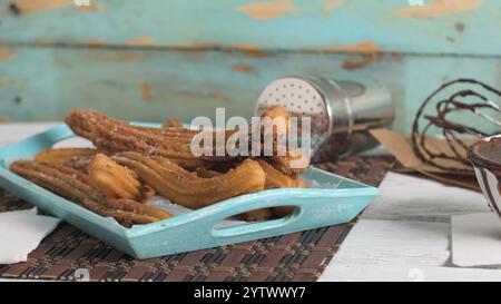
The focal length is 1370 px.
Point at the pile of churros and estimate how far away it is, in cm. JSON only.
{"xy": [155, 169], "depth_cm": 102.7}
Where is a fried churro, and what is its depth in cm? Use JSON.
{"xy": [170, 140], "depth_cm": 108.0}
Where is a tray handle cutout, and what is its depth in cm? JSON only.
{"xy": [254, 206], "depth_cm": 97.0}
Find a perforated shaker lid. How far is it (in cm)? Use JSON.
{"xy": [297, 103], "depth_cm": 124.8}
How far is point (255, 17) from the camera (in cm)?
143.3
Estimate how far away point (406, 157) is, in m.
1.23
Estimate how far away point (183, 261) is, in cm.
95.1
